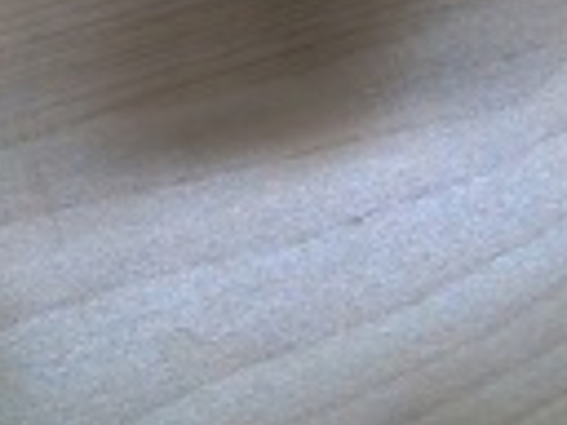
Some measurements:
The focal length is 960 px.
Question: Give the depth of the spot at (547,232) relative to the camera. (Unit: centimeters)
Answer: 14.5 centimeters

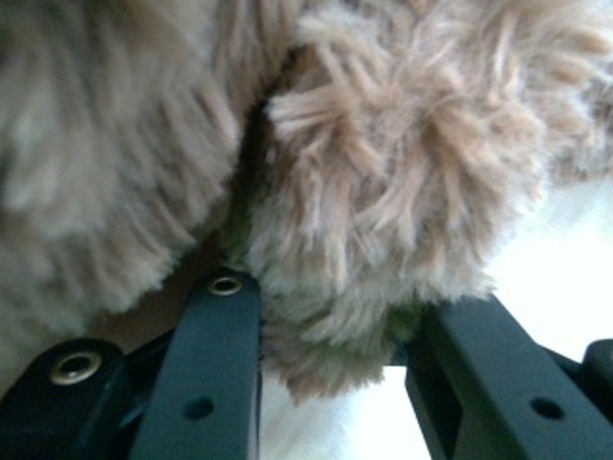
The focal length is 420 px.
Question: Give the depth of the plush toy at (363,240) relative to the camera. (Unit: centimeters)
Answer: 7.0 centimeters

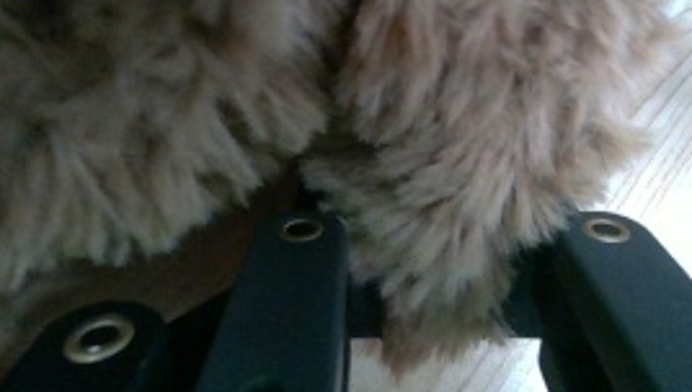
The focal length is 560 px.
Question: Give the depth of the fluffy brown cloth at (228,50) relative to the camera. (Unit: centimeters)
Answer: 7.3 centimeters

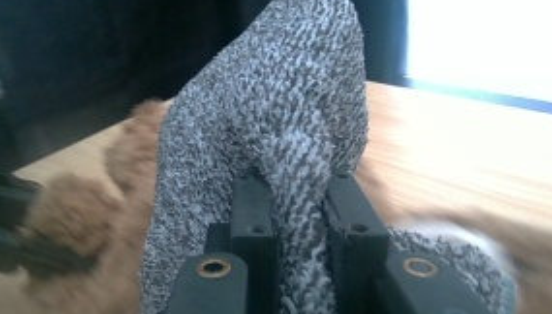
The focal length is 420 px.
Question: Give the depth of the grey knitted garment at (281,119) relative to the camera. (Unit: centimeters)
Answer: 9.5 centimeters

